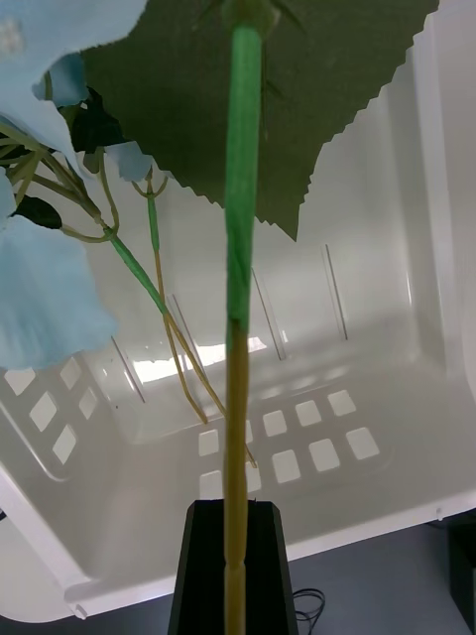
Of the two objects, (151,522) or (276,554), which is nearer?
(276,554)

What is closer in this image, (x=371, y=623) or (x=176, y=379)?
(x=176, y=379)

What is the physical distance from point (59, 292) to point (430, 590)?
214.1 centimetres

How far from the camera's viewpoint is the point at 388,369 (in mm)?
296

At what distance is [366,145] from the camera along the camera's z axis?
0.787 ft

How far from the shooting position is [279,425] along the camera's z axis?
286 millimetres

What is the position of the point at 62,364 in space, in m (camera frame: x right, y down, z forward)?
(-0.115, 0.031, 0.259)

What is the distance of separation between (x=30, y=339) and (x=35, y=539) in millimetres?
159

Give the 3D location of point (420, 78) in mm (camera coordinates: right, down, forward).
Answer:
(95, -123, 198)

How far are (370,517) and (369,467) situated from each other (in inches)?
1.23

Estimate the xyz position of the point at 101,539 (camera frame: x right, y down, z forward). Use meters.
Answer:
(-0.084, 0.139, 0.241)

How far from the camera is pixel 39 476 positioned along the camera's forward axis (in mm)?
210

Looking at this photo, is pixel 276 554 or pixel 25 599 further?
pixel 25 599

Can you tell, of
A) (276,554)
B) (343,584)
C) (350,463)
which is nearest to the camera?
(276,554)

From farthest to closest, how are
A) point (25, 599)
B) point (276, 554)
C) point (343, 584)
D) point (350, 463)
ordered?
point (343, 584) > point (25, 599) > point (350, 463) > point (276, 554)

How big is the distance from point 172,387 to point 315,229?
157 mm

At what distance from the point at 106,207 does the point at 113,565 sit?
215 millimetres

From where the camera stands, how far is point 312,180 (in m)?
0.246

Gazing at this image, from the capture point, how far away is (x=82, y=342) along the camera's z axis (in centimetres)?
11.9

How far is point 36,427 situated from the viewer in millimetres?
217

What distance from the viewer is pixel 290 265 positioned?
26.8 centimetres

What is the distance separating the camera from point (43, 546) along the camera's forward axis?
21.0 centimetres

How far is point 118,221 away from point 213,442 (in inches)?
6.74
